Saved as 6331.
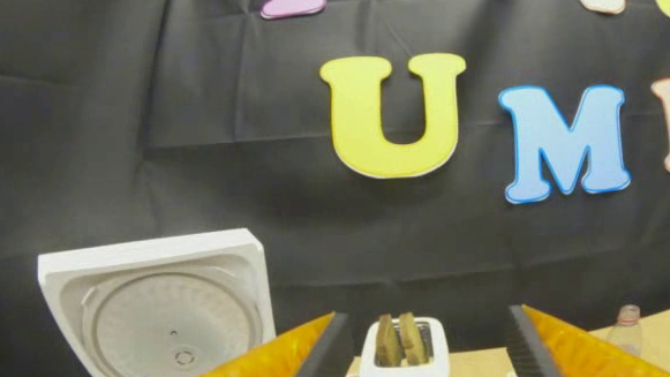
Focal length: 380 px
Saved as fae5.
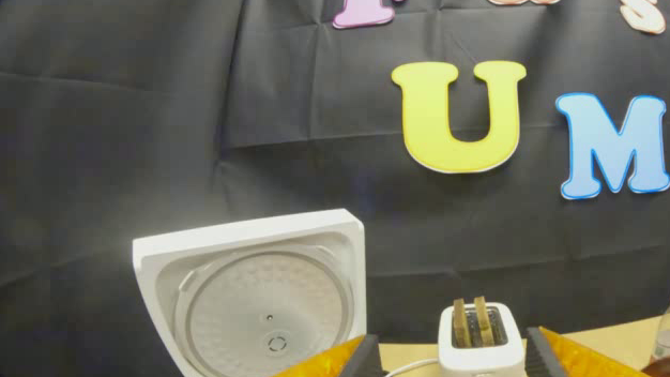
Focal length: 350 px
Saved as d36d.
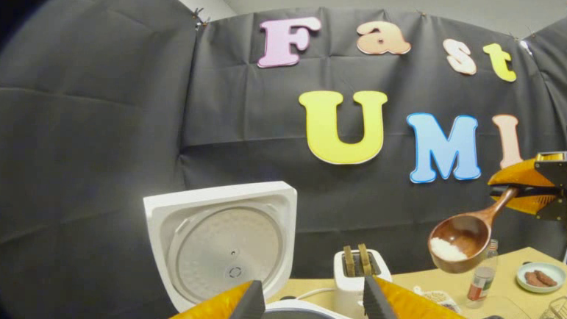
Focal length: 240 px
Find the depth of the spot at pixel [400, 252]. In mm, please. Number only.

846

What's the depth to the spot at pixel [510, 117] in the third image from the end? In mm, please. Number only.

831

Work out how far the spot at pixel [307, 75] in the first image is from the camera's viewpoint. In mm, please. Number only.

920

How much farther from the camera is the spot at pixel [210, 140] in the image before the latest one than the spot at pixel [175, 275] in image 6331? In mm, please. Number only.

613

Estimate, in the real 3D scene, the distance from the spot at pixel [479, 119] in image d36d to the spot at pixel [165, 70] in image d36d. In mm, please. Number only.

1458

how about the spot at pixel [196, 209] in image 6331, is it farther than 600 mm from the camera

yep

